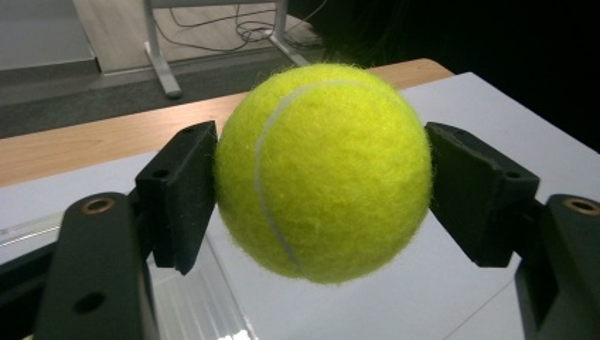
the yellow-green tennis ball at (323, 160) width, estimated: 6.6 centimeters.
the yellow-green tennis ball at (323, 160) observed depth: 8.0 centimeters.
